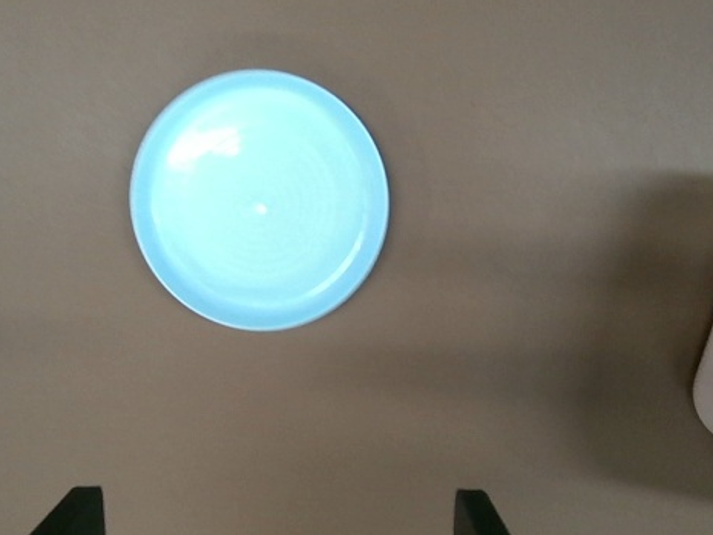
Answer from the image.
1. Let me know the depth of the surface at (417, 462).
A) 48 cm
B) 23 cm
A) 48 cm
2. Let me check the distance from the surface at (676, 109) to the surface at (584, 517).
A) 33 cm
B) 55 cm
A) 33 cm
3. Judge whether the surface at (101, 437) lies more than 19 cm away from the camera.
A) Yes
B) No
A) Yes
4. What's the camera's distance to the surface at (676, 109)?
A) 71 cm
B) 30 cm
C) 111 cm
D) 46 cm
D) 46 cm
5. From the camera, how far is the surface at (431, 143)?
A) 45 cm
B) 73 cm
A) 45 cm
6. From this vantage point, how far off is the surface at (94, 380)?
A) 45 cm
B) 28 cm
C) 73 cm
A) 45 cm
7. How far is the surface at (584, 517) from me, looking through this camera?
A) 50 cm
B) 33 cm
A) 50 cm
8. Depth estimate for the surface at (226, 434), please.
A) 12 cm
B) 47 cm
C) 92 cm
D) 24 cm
B) 47 cm
